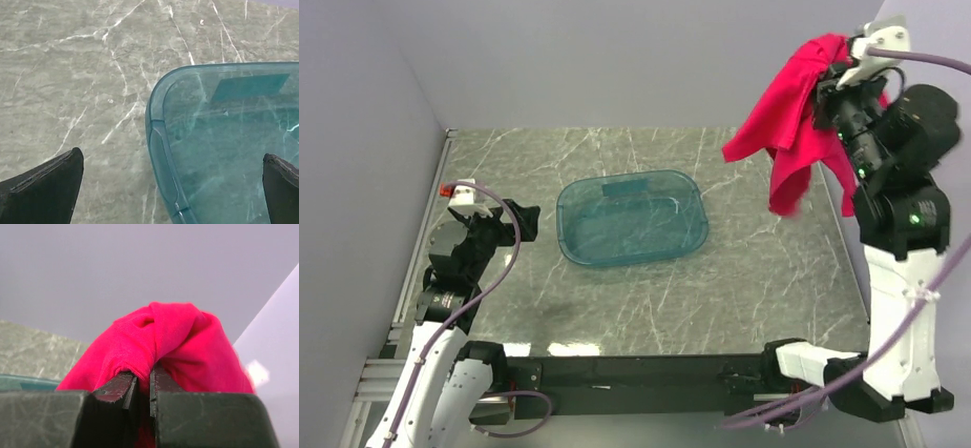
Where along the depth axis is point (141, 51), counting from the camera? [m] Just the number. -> 0.506
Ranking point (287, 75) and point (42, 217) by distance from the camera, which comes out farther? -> point (287, 75)
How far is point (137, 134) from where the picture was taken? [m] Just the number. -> 0.426
